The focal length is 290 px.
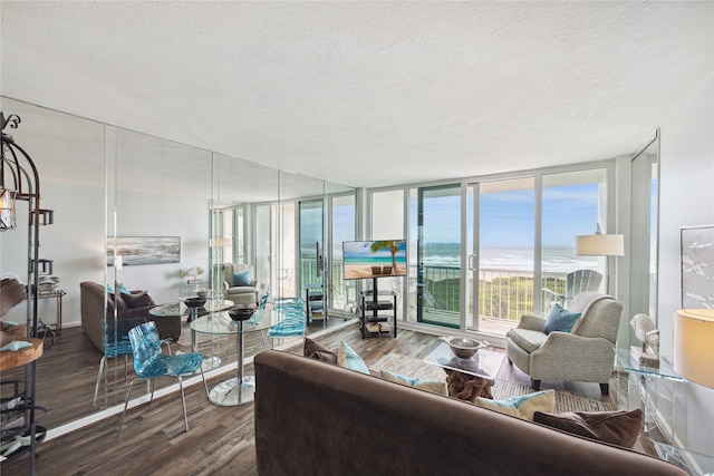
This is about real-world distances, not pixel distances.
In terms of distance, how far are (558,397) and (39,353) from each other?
388cm

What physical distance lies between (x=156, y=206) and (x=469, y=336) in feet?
14.0

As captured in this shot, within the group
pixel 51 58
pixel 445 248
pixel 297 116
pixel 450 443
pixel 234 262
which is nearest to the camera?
pixel 450 443

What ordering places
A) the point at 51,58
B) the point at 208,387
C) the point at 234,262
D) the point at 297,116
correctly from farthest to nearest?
the point at 234,262 > the point at 208,387 > the point at 297,116 > the point at 51,58

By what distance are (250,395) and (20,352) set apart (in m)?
1.67

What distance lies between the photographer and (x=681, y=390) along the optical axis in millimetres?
1979

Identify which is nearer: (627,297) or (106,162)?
(106,162)

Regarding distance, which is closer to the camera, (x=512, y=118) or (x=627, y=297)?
(x=512, y=118)

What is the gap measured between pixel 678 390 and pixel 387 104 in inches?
111

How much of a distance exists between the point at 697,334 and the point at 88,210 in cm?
376

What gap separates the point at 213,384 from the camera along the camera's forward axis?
296cm

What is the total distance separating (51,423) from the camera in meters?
2.13

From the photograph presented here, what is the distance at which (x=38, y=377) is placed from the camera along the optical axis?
7.03 ft

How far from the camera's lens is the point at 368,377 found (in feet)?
4.50

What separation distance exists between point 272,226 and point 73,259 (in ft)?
6.48

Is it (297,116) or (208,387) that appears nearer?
(297,116)

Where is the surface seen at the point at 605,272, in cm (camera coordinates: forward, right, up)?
(352, 300, -42)

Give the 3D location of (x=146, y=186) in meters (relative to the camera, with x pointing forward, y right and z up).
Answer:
(2.67, -1.93, 0.47)

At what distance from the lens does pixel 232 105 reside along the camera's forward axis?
203 cm

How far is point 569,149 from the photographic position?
3.06 meters

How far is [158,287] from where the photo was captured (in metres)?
2.80

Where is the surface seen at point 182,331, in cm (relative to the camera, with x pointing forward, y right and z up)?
(319, -191, -103)

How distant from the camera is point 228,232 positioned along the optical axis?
3.33 meters
